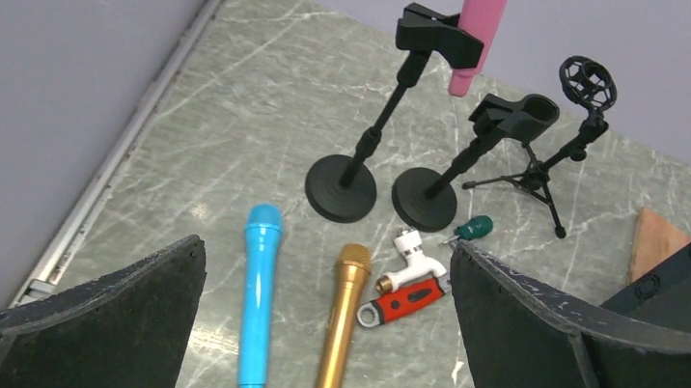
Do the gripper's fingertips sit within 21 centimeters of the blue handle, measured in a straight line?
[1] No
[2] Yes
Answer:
[1] No
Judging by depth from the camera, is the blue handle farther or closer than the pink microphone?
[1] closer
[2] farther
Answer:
[2] farther
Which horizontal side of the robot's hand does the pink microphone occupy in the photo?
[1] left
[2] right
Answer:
[2] right
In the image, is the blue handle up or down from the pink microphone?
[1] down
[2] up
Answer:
[1] down
